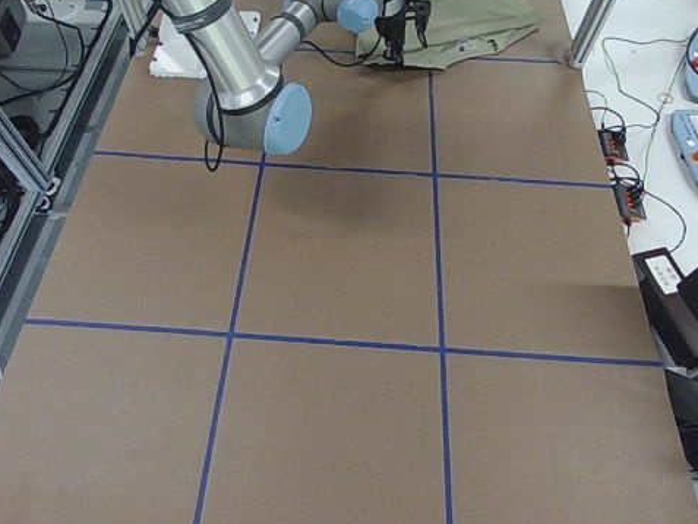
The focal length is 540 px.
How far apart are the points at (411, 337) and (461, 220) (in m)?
0.290
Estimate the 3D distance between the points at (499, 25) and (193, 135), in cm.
90.3
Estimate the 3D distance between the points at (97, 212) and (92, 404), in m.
0.408
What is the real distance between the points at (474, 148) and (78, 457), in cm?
101.5
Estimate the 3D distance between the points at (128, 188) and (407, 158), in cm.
64.3
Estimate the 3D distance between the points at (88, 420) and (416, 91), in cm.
101.9
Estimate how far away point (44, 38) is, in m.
2.605
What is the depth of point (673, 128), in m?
1.438
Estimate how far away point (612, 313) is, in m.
1.052
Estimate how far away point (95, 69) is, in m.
2.491
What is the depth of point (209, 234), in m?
1.149
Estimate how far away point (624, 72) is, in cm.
158.7
